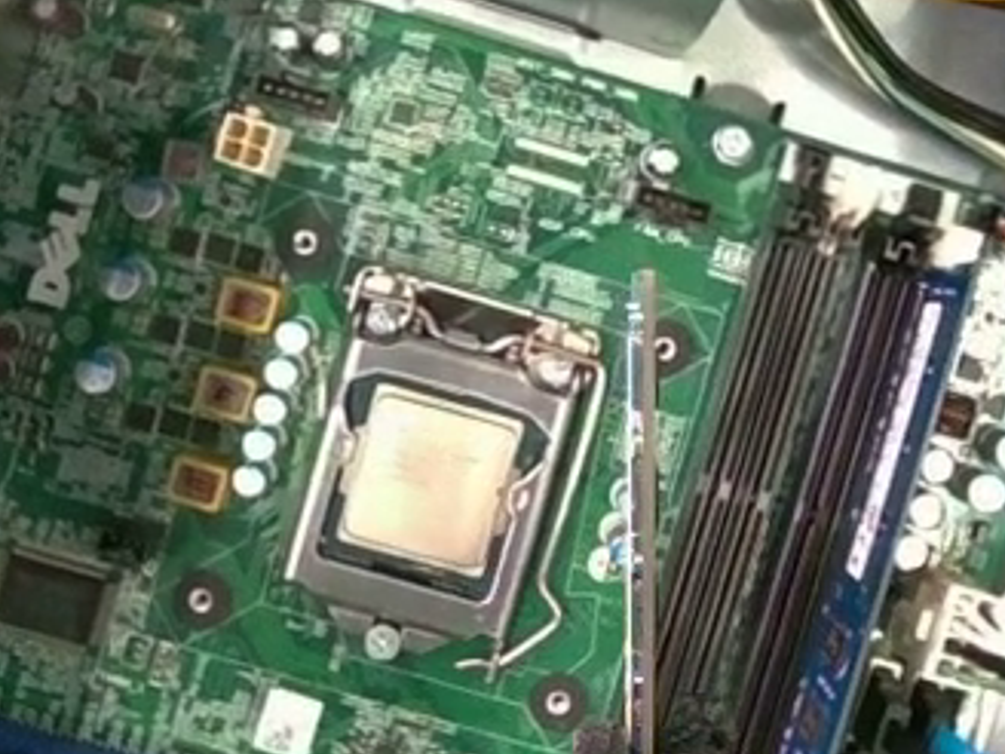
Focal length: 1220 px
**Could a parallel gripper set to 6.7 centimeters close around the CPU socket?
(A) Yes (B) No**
(A) Yes

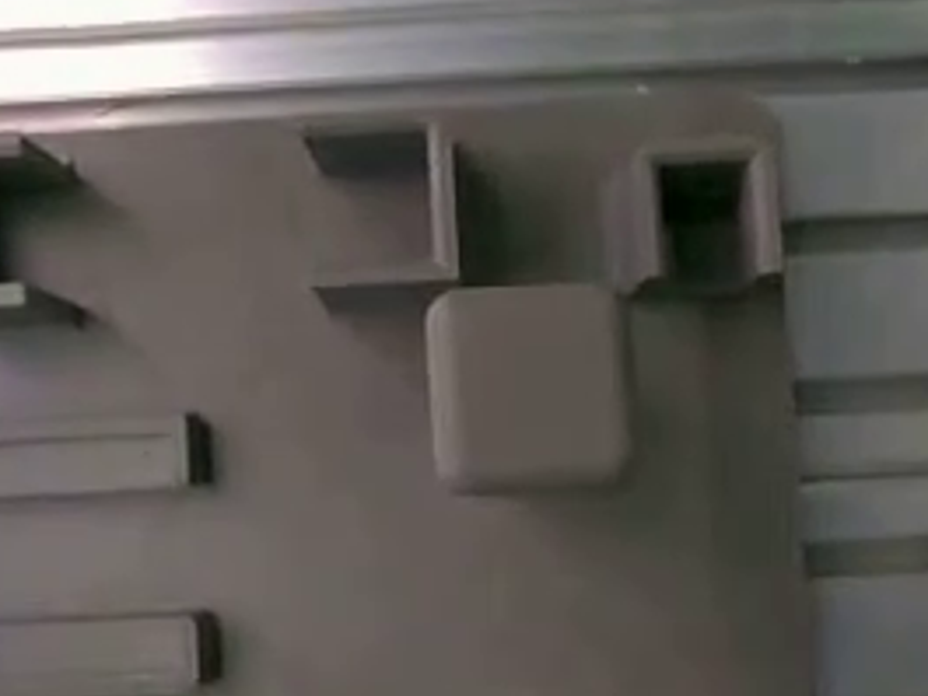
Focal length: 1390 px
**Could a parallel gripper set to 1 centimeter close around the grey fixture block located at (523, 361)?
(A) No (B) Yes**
(A) No

